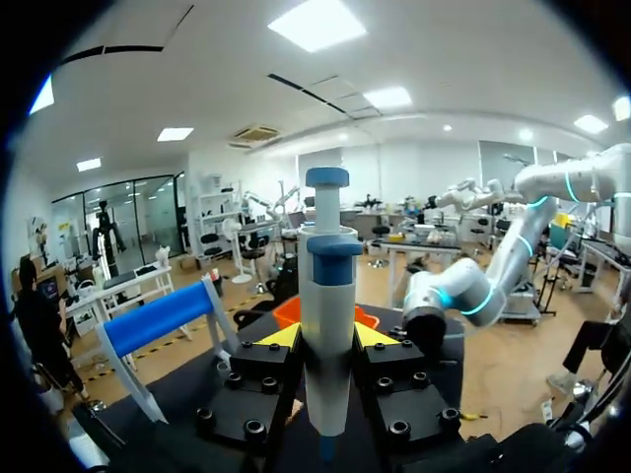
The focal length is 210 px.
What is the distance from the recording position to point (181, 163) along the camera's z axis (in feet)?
13.31

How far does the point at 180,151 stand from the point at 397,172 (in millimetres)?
5205

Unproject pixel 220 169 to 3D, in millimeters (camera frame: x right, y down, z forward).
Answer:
(-2575, -1882, 4429)

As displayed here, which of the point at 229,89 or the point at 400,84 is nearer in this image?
the point at 229,89

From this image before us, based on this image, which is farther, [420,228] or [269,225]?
[269,225]

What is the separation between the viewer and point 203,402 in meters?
0.33

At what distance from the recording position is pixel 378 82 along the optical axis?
6.486 feet

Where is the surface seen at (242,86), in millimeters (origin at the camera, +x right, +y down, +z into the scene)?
(-996, -1920, 1804)

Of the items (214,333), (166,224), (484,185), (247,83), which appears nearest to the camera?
(214,333)

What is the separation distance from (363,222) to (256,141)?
303.1 cm

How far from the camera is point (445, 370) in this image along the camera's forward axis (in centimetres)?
40.4

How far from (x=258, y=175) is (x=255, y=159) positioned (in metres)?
0.49

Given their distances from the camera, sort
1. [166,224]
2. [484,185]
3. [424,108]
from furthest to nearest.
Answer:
[166,224] → [484,185] → [424,108]

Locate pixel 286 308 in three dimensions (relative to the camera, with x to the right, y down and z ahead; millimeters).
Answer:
(-126, 203, 652)

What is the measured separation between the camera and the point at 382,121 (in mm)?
3273

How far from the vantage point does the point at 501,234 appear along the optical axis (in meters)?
2.71

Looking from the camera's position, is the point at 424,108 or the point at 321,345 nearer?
the point at 321,345

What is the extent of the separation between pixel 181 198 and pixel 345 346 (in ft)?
20.00

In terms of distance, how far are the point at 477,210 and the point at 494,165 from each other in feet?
4.00

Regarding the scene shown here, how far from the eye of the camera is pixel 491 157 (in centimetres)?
339.2

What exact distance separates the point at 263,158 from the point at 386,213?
378.2cm

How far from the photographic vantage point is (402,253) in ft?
12.48

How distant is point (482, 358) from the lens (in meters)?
1.10
